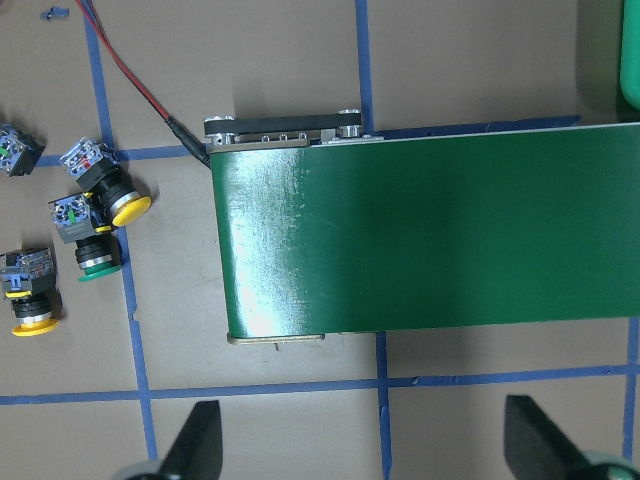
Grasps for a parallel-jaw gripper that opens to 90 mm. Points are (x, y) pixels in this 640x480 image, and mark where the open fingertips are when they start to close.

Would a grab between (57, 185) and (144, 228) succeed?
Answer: Yes

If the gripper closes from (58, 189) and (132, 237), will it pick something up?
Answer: Yes

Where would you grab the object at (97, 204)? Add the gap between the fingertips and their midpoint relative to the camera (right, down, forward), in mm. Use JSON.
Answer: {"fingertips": [[55, 187], [142, 232]], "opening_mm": 90, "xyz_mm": [-208, -30, 433]}

